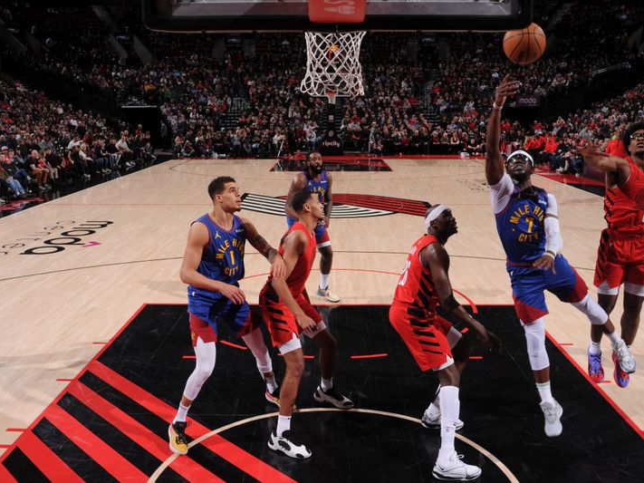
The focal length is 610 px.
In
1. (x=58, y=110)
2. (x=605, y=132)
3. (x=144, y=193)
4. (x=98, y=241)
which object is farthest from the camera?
(x=58, y=110)

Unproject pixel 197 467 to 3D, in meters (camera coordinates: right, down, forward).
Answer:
(-0.77, 1.40, 3.79)

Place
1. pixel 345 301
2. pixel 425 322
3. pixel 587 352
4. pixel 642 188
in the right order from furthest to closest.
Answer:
pixel 345 301 → pixel 587 352 → pixel 642 188 → pixel 425 322

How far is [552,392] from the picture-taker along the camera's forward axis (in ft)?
15.6

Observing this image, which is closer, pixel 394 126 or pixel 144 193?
pixel 144 193

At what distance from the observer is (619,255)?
4.76m

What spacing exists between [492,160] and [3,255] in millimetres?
7615

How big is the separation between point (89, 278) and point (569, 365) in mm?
5739

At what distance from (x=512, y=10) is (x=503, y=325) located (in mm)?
3221

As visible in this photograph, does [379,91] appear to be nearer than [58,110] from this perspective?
No

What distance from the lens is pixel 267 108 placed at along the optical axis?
27.2 metres

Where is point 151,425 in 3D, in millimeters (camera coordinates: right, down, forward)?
(-1190, 1285, 4283)

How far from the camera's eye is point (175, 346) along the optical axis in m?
5.62

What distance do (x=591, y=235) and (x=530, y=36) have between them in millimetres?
5612

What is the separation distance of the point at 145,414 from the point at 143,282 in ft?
11.4

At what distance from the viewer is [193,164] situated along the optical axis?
2204cm

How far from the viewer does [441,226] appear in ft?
12.4

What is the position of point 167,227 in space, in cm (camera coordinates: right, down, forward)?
(-277, -24, 1099)

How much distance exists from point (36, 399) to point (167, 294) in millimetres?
2619

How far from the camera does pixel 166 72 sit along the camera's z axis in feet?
98.8

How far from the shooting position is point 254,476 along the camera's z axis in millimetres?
3690

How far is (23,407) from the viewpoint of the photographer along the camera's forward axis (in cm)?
455

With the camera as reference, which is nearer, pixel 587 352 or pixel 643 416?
pixel 643 416
